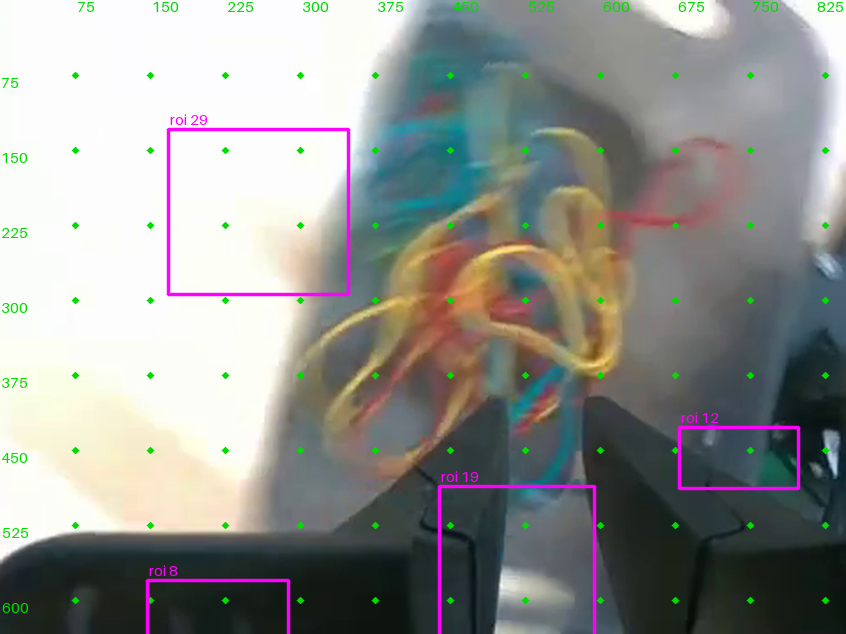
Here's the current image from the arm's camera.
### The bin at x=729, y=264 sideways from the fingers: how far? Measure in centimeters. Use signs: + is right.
10.6

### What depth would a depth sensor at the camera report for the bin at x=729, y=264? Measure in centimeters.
28.4

